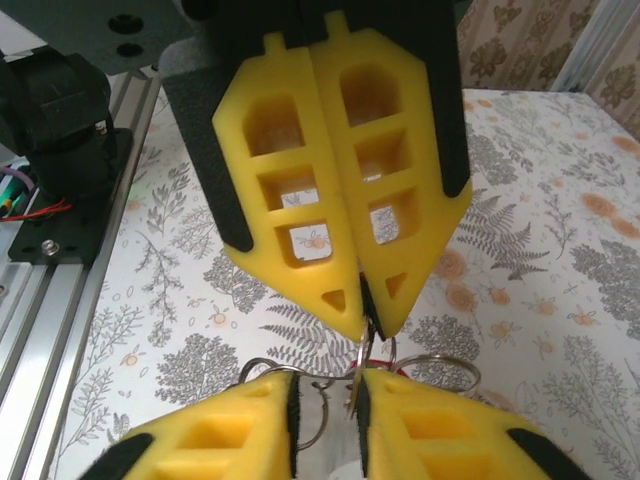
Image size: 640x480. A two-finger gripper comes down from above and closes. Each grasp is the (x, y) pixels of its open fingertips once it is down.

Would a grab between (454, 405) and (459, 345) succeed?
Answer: Yes

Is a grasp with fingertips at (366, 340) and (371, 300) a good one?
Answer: No

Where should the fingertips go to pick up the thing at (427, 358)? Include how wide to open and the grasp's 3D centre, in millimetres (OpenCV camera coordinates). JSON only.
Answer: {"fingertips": [[414, 394], [421, 337]], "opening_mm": 49, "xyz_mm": [76, 99, 309]}

